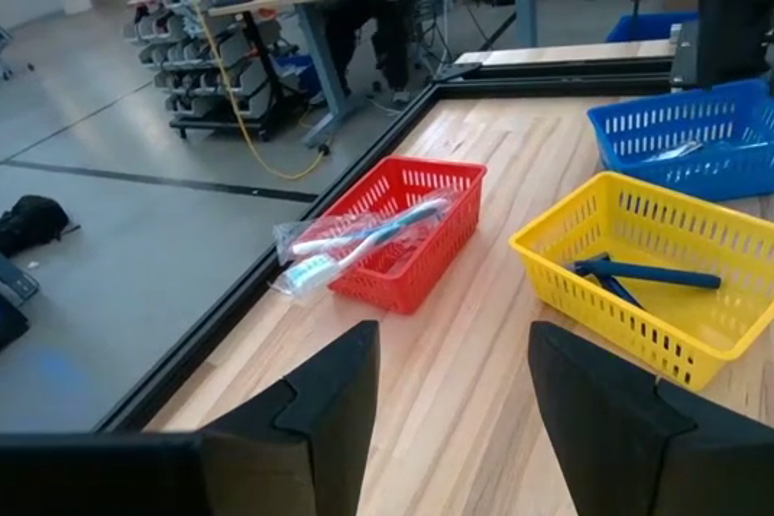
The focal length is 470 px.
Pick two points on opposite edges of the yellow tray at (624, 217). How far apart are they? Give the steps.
Real span ≈ 11.5 cm
Opposite edges: (611, 341), (698, 199)
Span in the image = √((698 - 611)² + (341 - 199)²) = 167 px
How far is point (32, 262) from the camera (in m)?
2.394
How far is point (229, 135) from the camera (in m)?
3.129
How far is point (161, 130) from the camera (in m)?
3.481
